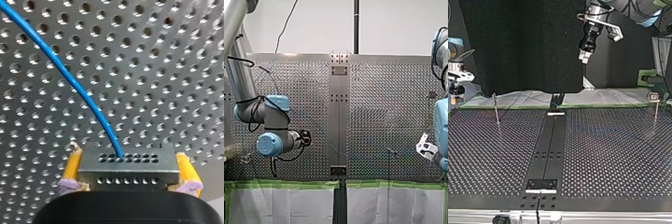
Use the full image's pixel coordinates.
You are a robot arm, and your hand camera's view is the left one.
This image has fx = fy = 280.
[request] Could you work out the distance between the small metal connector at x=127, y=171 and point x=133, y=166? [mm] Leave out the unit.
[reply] 4
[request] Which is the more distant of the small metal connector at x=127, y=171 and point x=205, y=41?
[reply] point x=205, y=41
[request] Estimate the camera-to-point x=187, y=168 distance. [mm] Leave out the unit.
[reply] 120
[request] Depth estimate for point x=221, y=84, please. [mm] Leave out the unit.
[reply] 278
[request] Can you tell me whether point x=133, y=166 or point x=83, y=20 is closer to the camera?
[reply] point x=133, y=166
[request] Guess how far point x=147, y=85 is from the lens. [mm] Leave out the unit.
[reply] 275
